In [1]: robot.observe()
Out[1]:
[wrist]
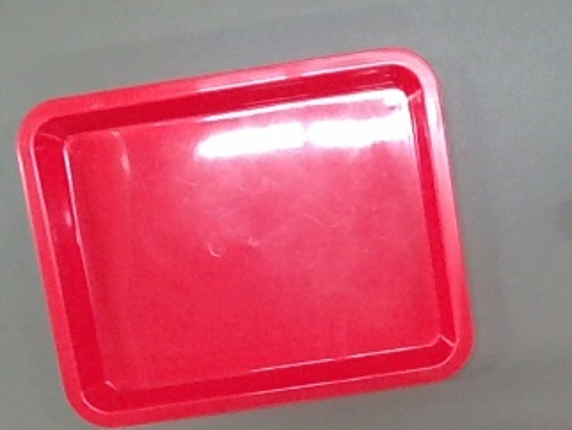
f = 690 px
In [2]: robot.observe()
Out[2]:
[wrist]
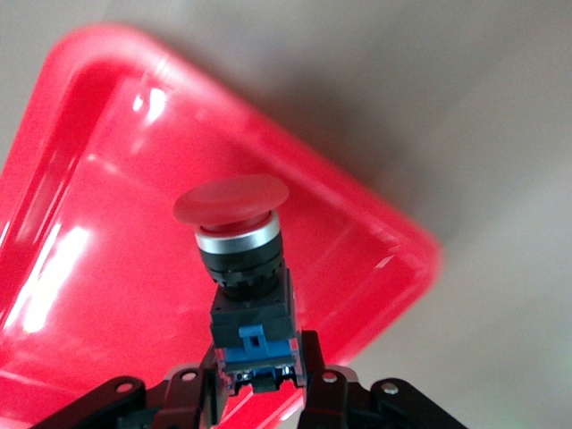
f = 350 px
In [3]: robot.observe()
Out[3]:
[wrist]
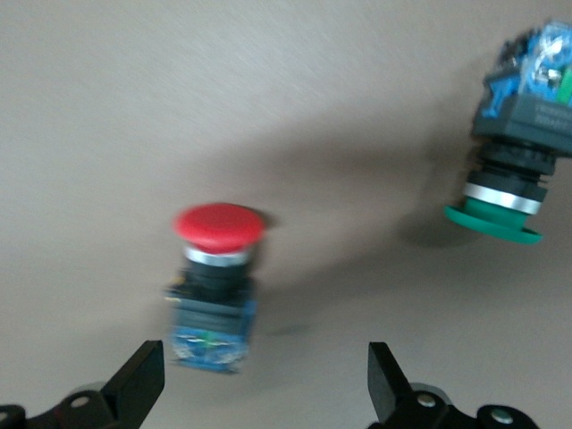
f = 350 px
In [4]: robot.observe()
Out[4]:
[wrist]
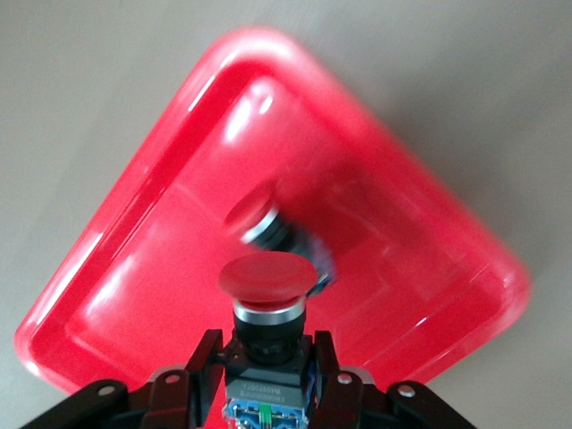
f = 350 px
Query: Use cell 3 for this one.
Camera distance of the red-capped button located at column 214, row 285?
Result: about 0.161 m
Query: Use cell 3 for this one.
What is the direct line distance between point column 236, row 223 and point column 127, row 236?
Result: about 0.065 m
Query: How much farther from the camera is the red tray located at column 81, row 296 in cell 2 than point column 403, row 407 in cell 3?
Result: 0.154 m
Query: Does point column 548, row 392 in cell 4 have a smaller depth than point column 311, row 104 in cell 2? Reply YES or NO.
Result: NO
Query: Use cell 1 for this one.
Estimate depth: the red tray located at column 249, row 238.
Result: about 0.580 m
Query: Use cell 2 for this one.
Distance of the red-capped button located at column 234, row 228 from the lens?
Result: about 0.119 m
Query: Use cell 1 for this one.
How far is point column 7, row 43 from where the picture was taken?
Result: about 0.608 m
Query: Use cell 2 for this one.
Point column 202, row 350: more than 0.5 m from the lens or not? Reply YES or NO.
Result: NO
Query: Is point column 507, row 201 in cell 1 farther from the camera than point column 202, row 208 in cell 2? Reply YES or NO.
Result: YES
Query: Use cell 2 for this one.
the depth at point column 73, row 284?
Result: about 0.250 m
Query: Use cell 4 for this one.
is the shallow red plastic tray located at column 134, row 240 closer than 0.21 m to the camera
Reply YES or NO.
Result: NO
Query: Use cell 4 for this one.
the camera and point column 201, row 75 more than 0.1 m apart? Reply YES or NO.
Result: YES
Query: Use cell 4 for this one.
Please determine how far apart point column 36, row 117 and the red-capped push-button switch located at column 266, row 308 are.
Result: about 0.220 m
